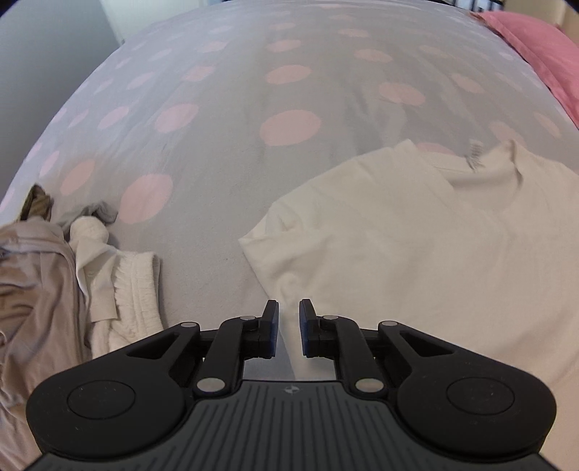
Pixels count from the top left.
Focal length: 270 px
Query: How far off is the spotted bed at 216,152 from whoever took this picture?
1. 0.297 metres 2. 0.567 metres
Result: 1. 0.297 metres
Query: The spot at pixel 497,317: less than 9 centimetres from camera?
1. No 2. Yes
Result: 1. No
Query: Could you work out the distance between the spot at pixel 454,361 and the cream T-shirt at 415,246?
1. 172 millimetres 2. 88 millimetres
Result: 1. 172 millimetres
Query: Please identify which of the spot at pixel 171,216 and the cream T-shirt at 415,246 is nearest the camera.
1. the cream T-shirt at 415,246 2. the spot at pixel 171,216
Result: 1. the cream T-shirt at 415,246
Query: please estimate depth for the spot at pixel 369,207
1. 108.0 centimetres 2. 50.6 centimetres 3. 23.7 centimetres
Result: 3. 23.7 centimetres
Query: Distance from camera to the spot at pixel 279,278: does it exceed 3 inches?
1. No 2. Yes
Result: 2. Yes
